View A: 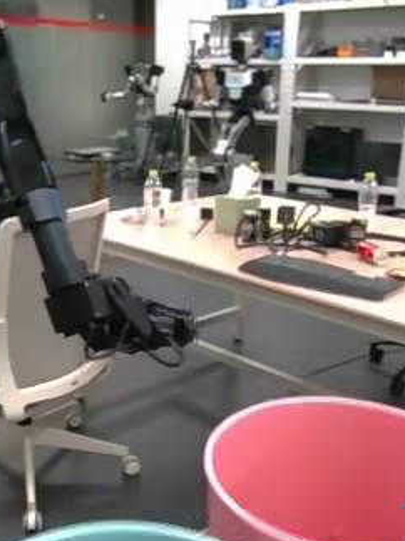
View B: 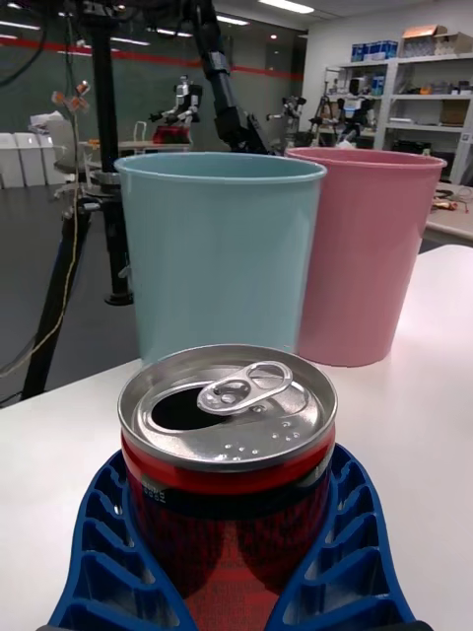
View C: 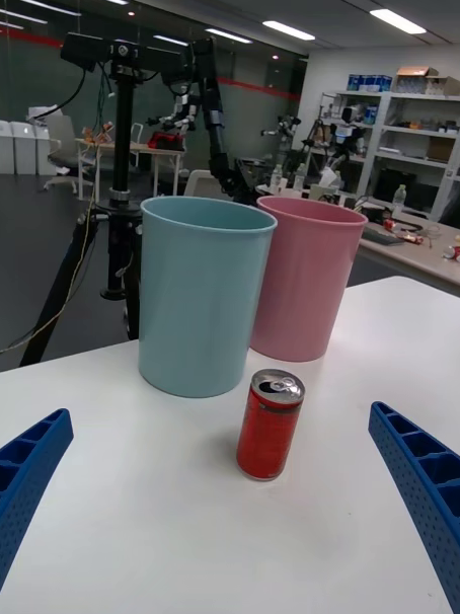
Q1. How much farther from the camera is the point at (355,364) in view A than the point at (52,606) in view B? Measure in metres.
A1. 2.99

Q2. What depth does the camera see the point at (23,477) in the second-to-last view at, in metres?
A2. 0.30

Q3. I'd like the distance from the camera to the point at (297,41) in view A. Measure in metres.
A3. 7.44

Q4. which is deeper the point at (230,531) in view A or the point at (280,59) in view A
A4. point at (280,59) in view A

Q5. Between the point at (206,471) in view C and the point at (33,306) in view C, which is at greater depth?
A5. point at (33,306) in view C

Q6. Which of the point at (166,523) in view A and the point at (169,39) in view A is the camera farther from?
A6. point at (169,39) in view A

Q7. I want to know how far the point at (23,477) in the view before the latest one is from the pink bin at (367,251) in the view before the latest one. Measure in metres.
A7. 0.36

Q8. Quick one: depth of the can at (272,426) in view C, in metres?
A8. 0.37

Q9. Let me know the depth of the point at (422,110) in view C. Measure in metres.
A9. 6.70

